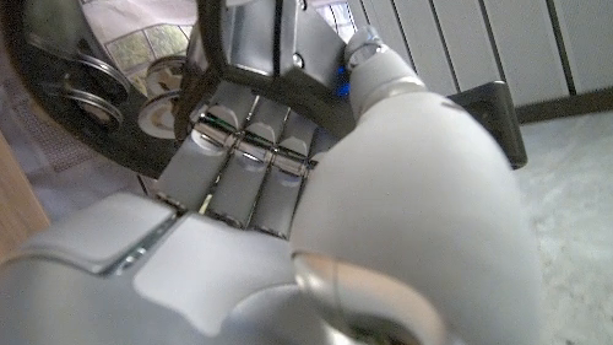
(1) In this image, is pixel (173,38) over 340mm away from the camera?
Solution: yes
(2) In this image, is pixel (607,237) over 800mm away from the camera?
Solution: no
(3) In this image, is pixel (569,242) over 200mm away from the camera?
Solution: yes
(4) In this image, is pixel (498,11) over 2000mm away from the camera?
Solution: no
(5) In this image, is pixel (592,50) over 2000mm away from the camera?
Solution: no
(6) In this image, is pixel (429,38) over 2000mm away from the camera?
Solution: no
